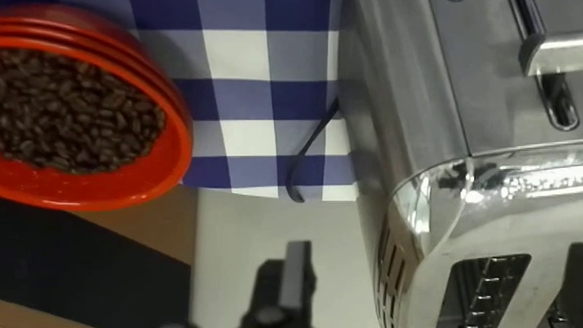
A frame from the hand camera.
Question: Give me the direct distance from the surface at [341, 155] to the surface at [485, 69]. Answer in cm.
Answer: 24

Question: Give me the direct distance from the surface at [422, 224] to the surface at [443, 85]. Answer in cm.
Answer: 6

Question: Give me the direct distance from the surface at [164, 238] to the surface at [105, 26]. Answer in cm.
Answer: 53

